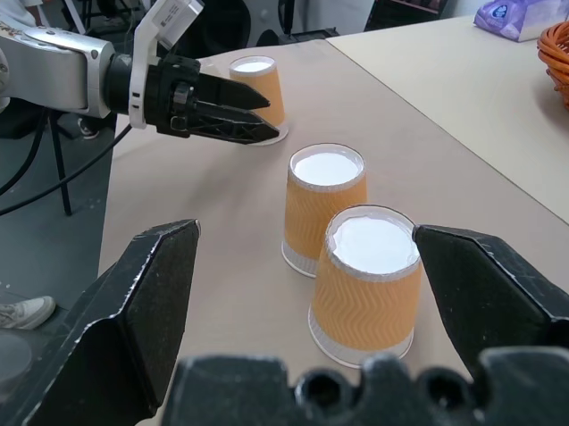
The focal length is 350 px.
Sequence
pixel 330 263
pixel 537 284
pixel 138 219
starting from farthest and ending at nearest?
pixel 138 219
pixel 330 263
pixel 537 284

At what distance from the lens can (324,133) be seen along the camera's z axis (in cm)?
43.6

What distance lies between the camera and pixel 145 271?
6.5cm

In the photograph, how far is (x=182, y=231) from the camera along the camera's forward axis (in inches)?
3.38

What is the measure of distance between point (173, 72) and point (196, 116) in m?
0.04

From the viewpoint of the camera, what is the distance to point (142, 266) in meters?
0.07

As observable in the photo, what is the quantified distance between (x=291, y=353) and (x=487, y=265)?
0.600 ft

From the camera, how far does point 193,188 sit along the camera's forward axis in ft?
1.20

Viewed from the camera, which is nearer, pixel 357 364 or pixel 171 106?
pixel 357 364

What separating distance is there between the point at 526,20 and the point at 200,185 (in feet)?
2.14

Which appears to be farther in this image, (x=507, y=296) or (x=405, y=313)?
(x=405, y=313)

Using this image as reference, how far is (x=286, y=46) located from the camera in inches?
27.62

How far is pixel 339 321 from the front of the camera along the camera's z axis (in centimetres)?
20.1

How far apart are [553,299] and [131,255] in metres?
0.08

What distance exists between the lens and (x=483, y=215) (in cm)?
31.5

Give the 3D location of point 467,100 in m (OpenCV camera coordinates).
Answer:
(0.249, -0.154, 0.481)

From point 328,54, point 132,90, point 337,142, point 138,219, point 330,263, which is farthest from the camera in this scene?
point 328,54

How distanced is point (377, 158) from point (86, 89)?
286 mm

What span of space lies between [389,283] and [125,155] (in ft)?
1.19

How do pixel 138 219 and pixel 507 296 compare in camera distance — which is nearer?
pixel 507 296

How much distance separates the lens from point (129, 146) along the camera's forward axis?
43.7cm

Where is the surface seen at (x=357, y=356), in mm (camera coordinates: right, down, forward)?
(44, 86, 212)

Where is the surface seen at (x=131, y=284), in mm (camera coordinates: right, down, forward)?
(-27, 13, 62)
